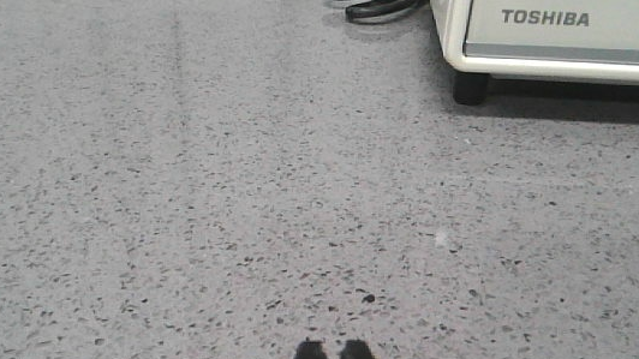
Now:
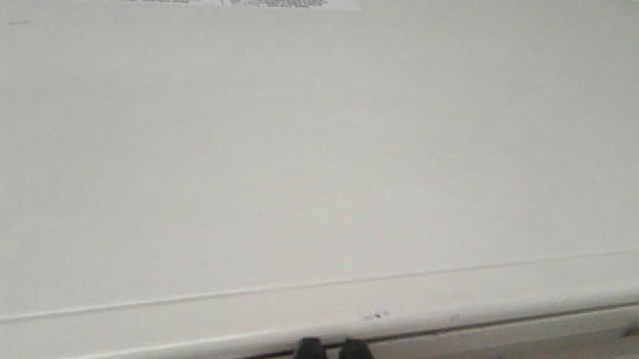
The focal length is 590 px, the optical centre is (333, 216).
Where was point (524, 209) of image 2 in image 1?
out of view
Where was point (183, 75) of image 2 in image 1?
out of view
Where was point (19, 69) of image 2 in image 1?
out of view
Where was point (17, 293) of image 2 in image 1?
out of view
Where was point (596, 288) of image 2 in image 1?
out of view
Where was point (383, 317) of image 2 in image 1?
out of view
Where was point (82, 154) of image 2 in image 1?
out of view
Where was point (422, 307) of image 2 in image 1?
out of view
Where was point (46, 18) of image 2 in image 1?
out of view
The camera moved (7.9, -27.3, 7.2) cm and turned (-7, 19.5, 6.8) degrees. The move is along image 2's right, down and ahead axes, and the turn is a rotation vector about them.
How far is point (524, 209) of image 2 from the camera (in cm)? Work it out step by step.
Same point in image 1: out of view, so can't triangulate
Depth by eye ≈ 17.5 cm
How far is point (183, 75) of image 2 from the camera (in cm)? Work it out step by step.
Same point in image 1: out of view, so can't triangulate
Depth by eye ≈ 20.9 cm
